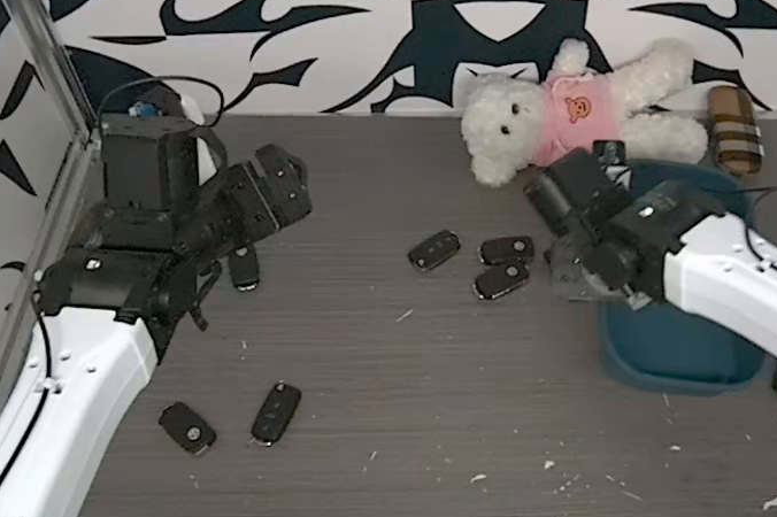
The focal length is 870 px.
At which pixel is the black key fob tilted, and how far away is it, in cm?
(431, 251), 106.2 cm
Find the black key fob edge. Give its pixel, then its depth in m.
(493, 252), 1.065 m
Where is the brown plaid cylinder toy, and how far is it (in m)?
(738, 140), 1.164 m
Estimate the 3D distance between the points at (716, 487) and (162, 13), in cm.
87.4
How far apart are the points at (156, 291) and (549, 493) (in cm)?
50.6
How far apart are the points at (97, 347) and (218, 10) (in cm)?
70.6
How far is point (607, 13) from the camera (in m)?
1.138
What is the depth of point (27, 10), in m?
1.080
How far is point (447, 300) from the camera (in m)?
1.041
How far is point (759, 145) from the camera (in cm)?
115.5
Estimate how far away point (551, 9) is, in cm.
113.5
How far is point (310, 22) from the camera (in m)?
1.141
